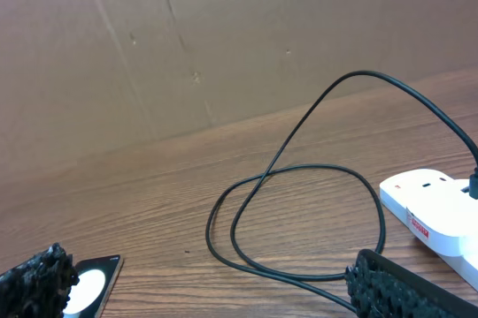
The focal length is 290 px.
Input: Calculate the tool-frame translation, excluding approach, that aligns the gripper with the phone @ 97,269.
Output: left: 5.9 in; down: 8.2 in
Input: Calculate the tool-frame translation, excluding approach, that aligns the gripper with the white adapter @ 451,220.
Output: right: 6.9 in; down: 2.4 in
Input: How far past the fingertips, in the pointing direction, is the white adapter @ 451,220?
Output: 4.1 in
